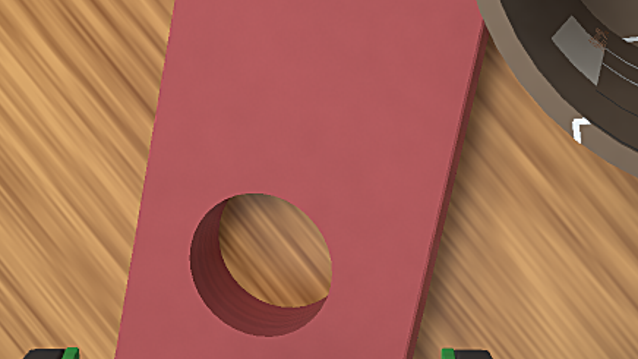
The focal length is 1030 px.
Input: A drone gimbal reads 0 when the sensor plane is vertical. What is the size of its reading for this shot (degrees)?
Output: 68
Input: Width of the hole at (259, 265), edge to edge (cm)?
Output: 3.4
